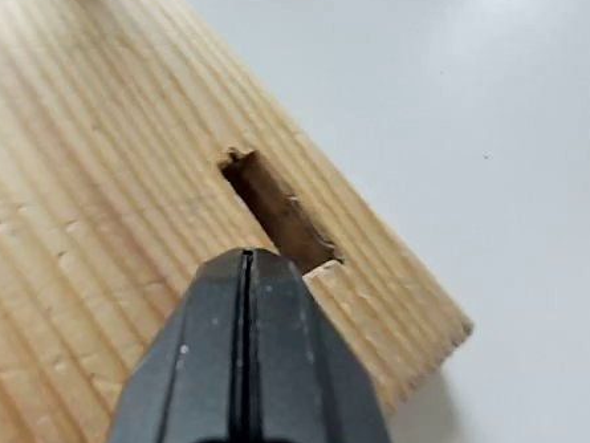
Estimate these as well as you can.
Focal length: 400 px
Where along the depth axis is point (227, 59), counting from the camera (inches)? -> 5.2
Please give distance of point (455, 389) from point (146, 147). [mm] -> 106
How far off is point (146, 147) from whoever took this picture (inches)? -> 4.2
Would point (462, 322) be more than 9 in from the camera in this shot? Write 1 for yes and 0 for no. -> 0
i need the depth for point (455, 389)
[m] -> 0.112
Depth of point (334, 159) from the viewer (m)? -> 0.142
